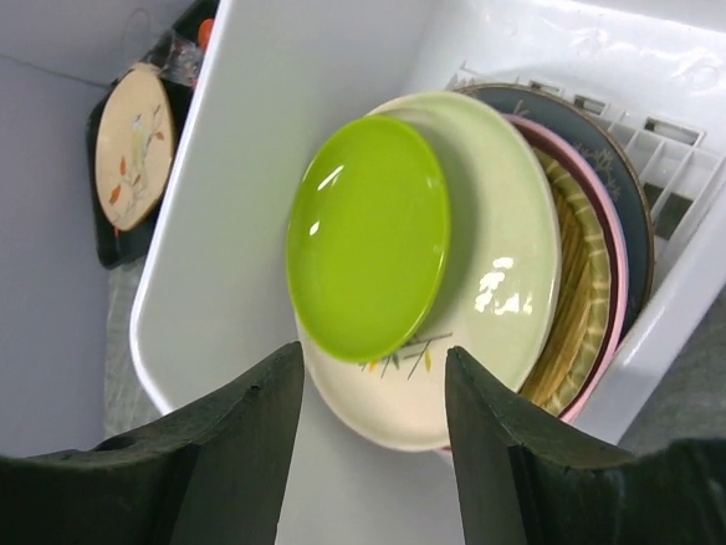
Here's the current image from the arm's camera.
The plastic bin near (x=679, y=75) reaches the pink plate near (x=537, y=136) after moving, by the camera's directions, 8 centimetres to the left, 4 centimetres down and 1 centimetre back.
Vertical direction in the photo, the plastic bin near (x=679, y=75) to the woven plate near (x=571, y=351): down.
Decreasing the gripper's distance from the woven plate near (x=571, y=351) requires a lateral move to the right.
